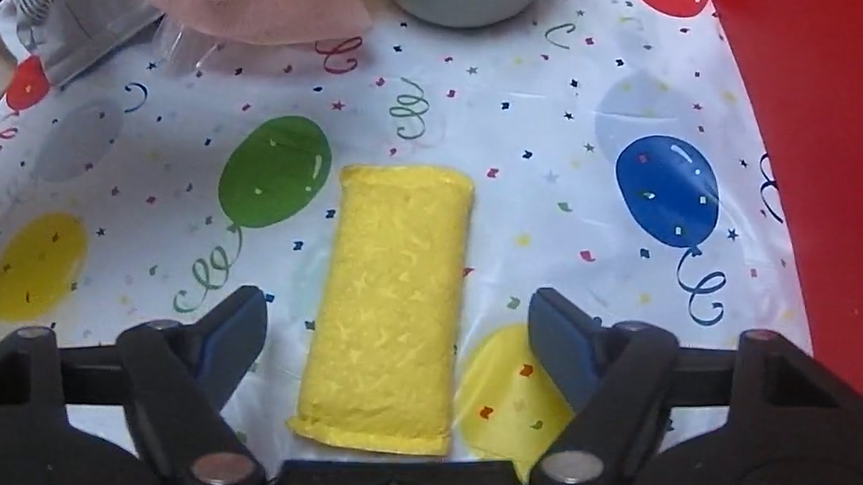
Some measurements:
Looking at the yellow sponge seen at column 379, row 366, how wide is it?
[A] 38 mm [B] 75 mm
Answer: A
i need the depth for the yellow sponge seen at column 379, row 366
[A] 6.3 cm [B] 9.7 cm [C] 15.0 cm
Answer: C
